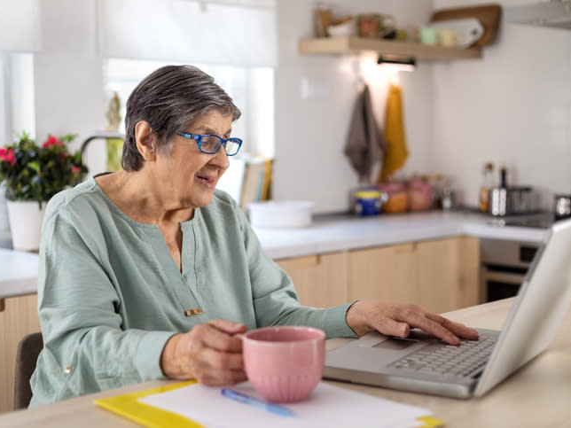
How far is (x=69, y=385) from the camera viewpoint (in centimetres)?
116

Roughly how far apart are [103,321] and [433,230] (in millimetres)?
2287

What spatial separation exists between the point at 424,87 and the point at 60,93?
2.12 meters

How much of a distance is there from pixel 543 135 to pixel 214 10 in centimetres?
173

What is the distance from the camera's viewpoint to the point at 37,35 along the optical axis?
2638mm

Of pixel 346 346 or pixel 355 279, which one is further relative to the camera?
pixel 355 279

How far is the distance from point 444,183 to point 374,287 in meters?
1.30

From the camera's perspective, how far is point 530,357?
1.11 m

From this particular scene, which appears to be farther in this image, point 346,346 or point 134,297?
point 134,297

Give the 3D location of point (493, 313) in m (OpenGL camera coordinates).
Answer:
(0.39, -0.19, -1.44)

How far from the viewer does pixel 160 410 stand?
0.86m

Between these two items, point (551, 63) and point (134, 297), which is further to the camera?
point (551, 63)

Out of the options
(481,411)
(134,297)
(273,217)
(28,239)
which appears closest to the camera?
(481,411)

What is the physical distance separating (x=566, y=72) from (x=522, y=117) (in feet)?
0.99

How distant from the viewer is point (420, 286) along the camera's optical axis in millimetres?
3267

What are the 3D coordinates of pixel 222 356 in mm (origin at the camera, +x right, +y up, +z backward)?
(-77, -176, -934)

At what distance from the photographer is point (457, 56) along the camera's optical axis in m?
3.78

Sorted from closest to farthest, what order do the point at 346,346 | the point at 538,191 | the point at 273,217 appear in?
the point at 346,346 < the point at 273,217 < the point at 538,191

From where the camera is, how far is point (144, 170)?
4.86 feet

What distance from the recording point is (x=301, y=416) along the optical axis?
2.73 ft

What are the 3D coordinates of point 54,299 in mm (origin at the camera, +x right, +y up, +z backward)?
(-366, -136, -1197)

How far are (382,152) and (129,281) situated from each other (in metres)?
2.68

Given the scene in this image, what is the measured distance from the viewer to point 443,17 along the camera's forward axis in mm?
4056
